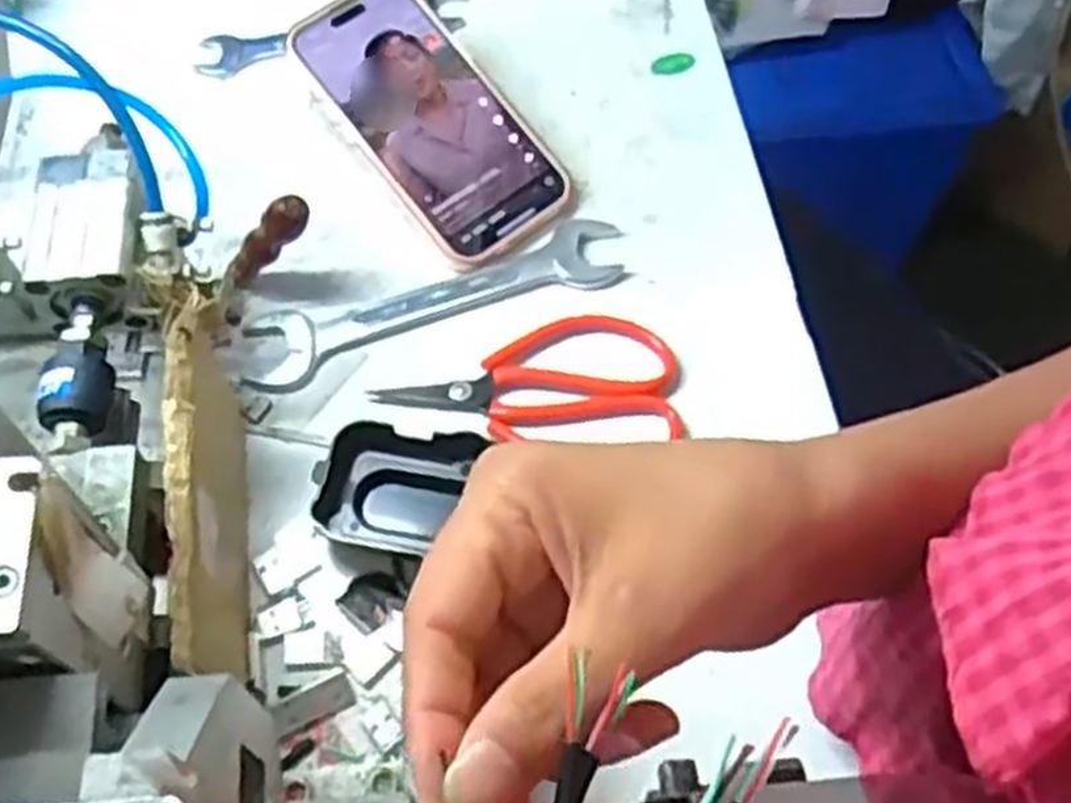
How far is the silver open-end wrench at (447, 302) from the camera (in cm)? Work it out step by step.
Edges: (240, 363), (621, 236)
Physical size across the view ≈ 18.6 cm
Size in the image = √((621 − 240)² + (363 − 236)²) = 402 px
Focal length ≈ 1050 px
Distance from the camera = focal length × physical size ÷ size in the image = 1050 × 18.6 ÷ 402 = 48.6 cm
